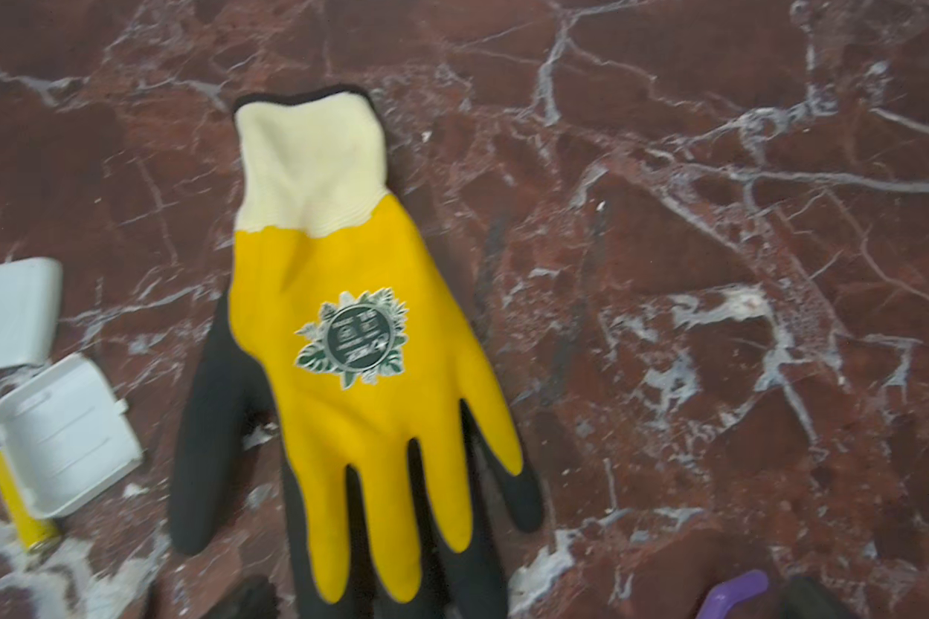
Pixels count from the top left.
What's the remaining forward stroke to the yellow battery at (37, 530) (cm)? Reply in plain English.
About 7.9 cm.

Exercise: find the lateral displacement from the fingertips to the yellow battery at (37, 530). Measure in cm. Reply in plain English.
Close to 18.7 cm to the left.

